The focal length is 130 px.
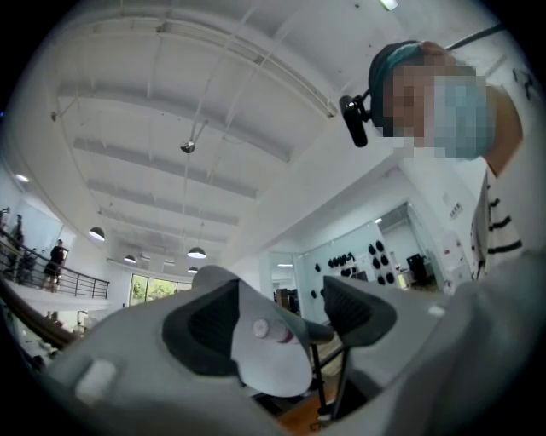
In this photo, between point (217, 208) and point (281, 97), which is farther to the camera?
point (217, 208)

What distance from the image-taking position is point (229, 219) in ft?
14.174

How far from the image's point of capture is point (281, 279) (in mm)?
3817

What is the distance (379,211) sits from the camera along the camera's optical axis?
2574mm

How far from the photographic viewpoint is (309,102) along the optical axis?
1562 millimetres

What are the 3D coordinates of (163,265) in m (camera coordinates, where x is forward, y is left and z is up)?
(4.194, 4.854, -2.075)

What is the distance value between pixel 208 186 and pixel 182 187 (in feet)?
2.438

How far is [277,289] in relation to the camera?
2.142 m

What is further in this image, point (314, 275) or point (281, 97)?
point (314, 275)

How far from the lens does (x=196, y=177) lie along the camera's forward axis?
9.331 feet

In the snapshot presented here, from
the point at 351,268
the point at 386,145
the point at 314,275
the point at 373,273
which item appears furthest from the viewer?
the point at 314,275

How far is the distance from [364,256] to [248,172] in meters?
3.513

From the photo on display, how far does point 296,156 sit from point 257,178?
1.243 meters

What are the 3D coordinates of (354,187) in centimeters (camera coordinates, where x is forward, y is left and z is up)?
(135.8, -88.3, 33.3)

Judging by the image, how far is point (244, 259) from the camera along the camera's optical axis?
12.307 ft

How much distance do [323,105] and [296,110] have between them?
0.485 meters

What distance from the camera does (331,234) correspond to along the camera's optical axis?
356.6cm
